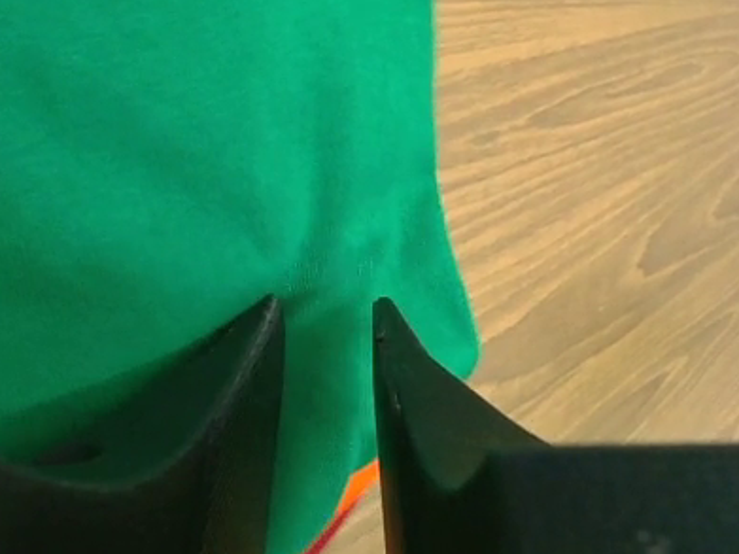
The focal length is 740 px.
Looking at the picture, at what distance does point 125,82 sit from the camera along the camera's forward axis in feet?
0.40

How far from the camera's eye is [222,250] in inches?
5.52

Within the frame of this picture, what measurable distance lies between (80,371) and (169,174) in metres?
0.04

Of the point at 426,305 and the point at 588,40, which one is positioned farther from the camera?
the point at 588,40

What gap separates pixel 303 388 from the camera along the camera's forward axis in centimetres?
15.9

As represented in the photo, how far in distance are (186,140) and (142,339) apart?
36mm

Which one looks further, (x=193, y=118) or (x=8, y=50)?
(x=193, y=118)

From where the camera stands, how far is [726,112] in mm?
501

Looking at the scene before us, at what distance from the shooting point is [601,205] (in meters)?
0.39

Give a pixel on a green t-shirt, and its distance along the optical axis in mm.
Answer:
(68, 40), 114 mm

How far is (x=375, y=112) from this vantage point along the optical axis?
168 mm

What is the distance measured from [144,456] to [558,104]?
12.65 inches

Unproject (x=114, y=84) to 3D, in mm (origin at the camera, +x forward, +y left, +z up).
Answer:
(121, 43, 32)

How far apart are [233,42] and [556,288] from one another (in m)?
0.26

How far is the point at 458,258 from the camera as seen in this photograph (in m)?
0.31

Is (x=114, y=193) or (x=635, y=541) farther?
(x=114, y=193)

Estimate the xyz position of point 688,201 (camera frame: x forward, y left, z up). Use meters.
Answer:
(0.460, -0.199, 0.047)

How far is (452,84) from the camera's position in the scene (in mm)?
301
